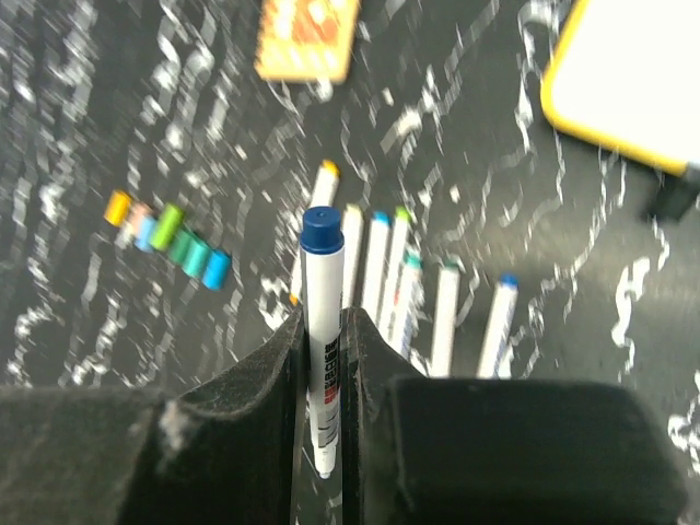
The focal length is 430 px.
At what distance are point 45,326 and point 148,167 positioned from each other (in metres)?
0.22

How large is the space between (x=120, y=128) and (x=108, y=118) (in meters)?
0.02

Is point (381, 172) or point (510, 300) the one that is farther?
point (381, 172)

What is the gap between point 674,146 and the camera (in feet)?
0.73

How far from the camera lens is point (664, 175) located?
24.9 centimetres

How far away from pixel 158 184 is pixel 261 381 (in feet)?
1.25

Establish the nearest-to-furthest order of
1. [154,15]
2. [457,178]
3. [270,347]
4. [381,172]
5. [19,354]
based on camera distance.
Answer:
[270,347] < [457,178] < [381,172] < [154,15] < [19,354]

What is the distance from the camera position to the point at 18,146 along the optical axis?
1.630 ft

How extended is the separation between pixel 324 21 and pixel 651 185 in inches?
10.10

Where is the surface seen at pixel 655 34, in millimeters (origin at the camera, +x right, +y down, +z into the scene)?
(148, -113, 207)

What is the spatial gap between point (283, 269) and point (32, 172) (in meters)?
0.35

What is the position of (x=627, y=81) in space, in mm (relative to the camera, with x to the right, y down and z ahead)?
(144, -96, 222)

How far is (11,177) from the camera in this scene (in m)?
0.50

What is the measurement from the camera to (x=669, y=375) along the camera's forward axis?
0.817ft

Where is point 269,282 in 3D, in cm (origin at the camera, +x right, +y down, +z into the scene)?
(-6.8, 1.3, 35.9)

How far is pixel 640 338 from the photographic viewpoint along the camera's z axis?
0.837 ft

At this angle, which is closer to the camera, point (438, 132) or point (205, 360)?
point (438, 132)

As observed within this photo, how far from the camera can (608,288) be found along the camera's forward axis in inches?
10.32

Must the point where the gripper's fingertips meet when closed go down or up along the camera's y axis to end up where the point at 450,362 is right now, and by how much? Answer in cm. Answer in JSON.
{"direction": "down", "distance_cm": 5.0}

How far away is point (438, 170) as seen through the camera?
0.30 m

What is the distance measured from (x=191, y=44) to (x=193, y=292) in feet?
0.76

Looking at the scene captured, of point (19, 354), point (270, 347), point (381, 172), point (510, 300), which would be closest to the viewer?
point (270, 347)

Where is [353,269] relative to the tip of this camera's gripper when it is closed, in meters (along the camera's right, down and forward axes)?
(0.010, -0.015, 0.174)

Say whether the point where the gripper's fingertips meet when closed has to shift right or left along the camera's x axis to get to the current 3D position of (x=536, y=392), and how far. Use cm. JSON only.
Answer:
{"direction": "right", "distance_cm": 2.3}

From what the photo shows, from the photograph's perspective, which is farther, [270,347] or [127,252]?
[127,252]

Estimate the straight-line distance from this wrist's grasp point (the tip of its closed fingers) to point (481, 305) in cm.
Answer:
17.2

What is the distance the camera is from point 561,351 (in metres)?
0.27
